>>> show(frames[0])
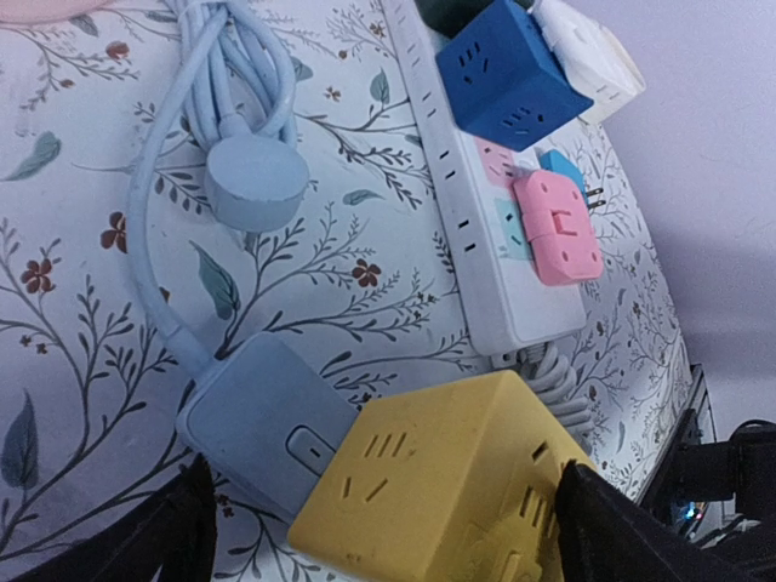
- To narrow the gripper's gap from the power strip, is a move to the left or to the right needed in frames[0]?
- Right
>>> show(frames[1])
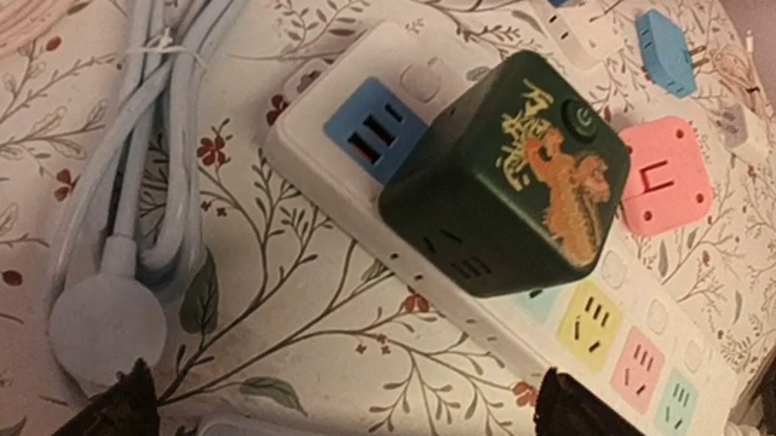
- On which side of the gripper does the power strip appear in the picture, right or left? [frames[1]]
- Right
